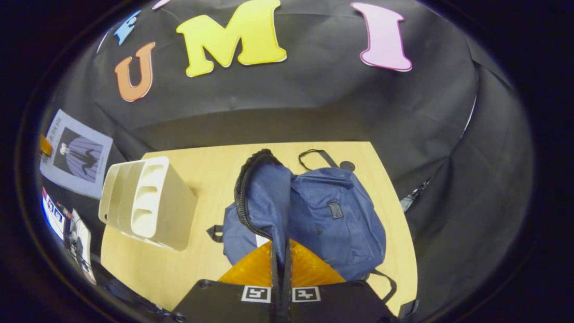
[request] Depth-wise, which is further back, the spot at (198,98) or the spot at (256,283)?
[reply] spot at (198,98)
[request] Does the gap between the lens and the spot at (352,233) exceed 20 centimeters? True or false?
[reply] True.
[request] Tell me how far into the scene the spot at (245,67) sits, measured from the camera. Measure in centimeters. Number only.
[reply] 42.3
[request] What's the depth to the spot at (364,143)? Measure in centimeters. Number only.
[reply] 62.0
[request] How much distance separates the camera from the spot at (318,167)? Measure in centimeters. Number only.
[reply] 53.8
